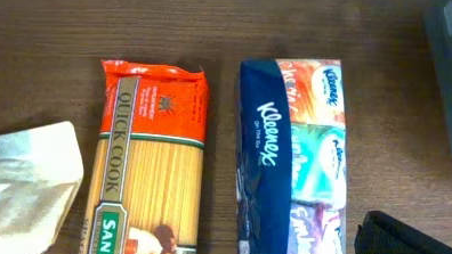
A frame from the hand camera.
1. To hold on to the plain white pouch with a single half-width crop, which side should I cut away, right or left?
Right
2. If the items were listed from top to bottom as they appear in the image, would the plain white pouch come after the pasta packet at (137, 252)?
No
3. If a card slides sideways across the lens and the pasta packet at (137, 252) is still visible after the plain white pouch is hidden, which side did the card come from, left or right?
Left
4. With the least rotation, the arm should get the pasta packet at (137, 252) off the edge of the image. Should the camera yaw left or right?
Right
